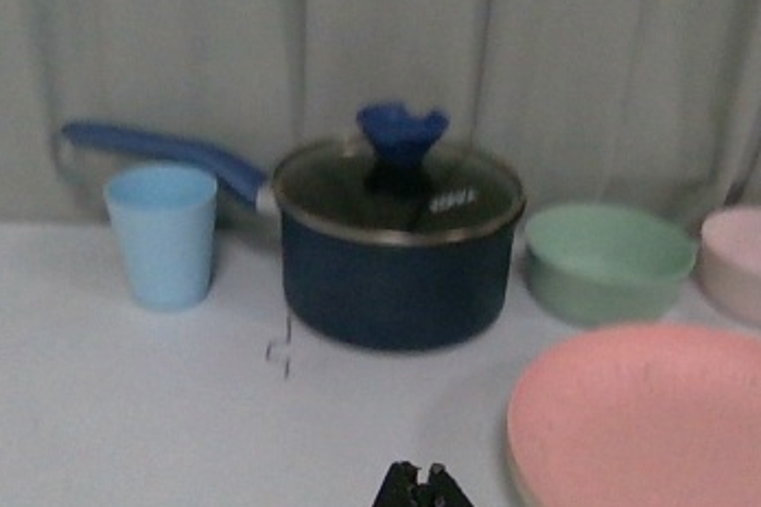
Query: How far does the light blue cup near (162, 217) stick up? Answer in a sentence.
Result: I'd say 8.3 cm.
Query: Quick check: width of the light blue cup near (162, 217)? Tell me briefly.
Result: Maybe 6.4 cm.
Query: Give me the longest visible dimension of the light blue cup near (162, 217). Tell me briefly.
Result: close to 10.4 cm
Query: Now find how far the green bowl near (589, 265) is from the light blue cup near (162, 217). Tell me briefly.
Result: roughly 32.8 cm
